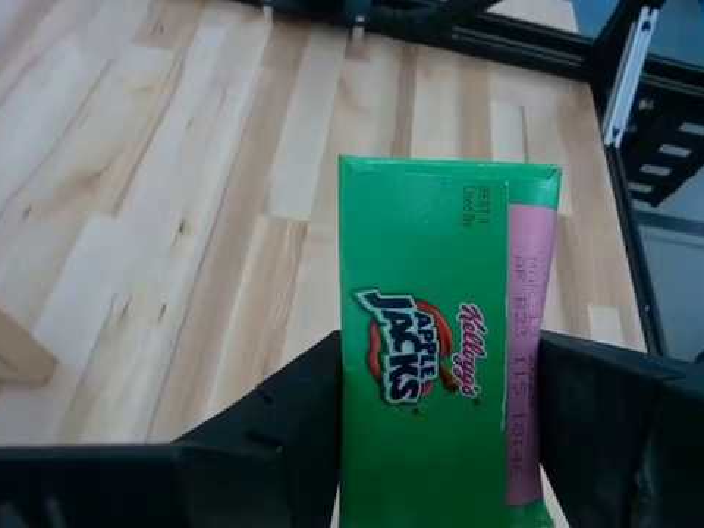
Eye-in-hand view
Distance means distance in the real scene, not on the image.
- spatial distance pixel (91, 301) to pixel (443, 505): 35.9 centimeters
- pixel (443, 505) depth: 8.3 centimeters
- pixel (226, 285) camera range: 39.5 centimeters
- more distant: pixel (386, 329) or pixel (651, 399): Pixel (386, 329)
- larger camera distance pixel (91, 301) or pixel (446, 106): Pixel (446, 106)
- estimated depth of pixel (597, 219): 50.1 centimeters
